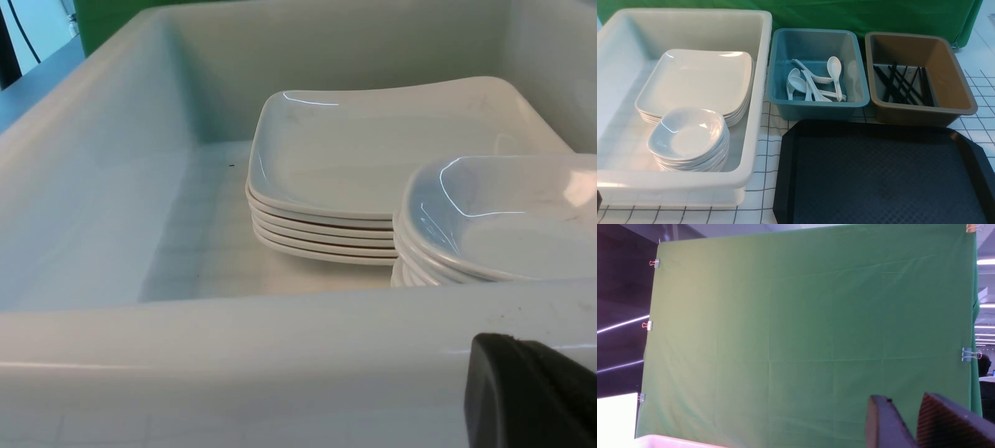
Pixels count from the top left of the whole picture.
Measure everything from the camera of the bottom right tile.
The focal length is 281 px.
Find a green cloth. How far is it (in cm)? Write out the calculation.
Pixel: (799, 332)
Endpoints: (647, 336), (973, 336)
Span in the image = 973 − 647 = 326 px
True span ≈ 97.6 cm
Depth = focal length × true span / span in the image = 281 × 97.6 / 326 = 84.1 cm
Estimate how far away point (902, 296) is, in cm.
73.7
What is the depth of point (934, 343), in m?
0.705
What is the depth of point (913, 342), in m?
0.720
